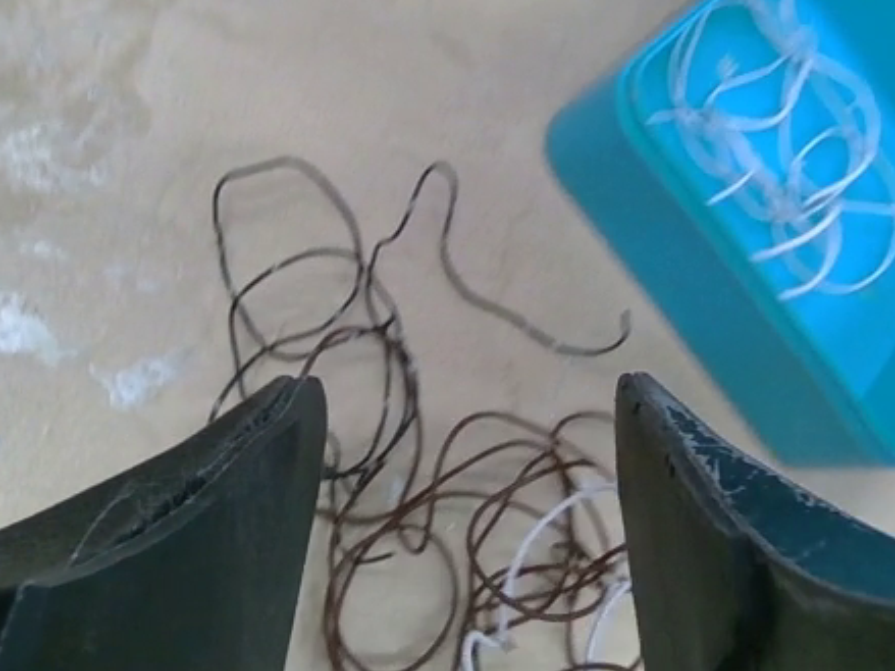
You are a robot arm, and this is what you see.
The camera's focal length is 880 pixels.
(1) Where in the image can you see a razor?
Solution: razor not visible
